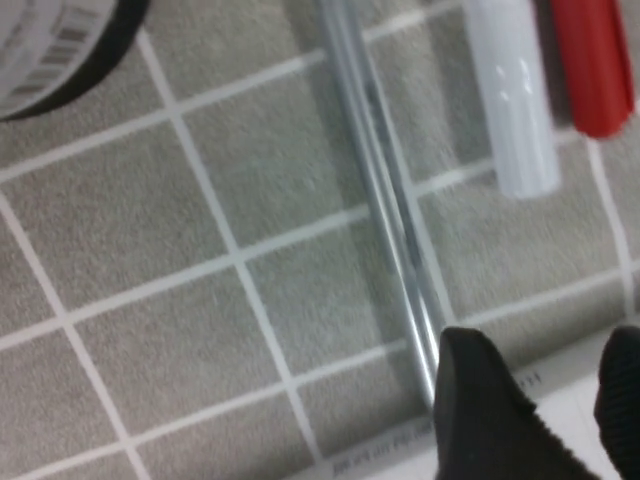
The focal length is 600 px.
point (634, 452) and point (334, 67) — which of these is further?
point (334, 67)

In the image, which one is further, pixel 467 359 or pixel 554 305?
pixel 554 305

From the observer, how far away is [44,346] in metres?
0.159

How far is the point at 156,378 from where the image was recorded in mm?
163

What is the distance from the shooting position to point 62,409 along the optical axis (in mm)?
164

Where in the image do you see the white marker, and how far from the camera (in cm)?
(510,100), 13.7 cm

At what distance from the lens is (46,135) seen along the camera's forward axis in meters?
0.146

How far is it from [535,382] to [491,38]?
0.088 m

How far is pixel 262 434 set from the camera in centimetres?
16.9

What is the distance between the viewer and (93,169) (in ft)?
0.487

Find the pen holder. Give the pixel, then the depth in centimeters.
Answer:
[40,51], 9.2 centimeters

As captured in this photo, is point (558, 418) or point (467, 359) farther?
point (558, 418)

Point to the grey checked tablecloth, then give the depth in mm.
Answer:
[121,290], 157 mm

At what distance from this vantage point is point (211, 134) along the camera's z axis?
14.8cm

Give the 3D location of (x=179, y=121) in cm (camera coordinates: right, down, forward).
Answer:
(-3.2, -3.1, 14.7)

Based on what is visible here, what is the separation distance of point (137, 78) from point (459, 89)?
0.077 meters

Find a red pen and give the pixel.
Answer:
(590,60)

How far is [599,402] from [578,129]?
0.217 feet

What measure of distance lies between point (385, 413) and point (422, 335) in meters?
0.025

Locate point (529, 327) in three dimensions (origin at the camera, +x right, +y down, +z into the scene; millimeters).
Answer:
(59, 21, 165)

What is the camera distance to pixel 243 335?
0.161 metres
